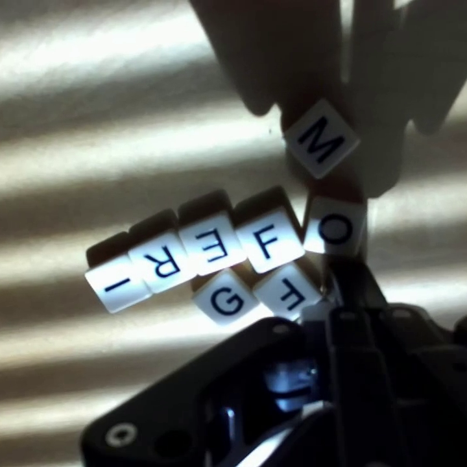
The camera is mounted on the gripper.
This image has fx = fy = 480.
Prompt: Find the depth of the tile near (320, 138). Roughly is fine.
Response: About 15 cm

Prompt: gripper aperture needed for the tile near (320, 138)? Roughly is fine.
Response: About 2 cm

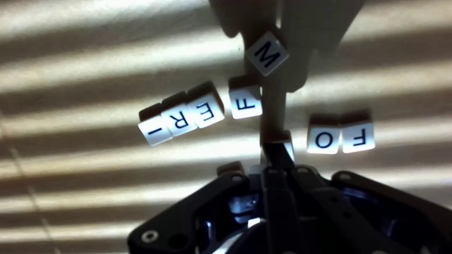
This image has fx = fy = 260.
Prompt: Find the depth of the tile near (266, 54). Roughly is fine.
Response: About 15 cm

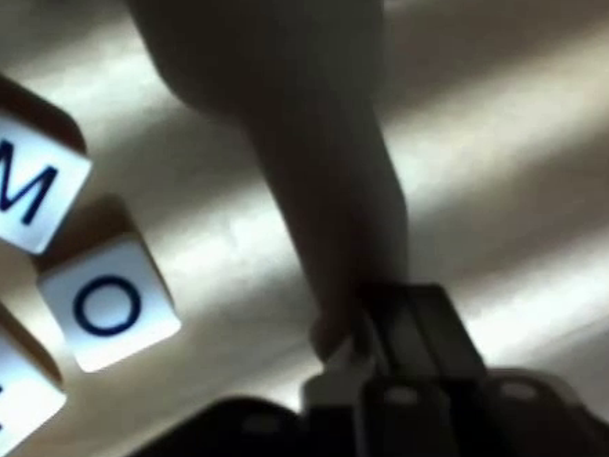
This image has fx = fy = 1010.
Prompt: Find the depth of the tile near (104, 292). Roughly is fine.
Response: About 17 cm

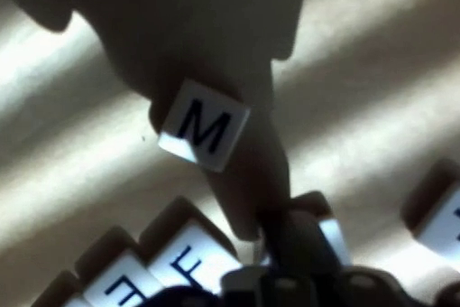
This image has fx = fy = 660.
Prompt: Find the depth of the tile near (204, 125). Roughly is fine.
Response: About 16 cm

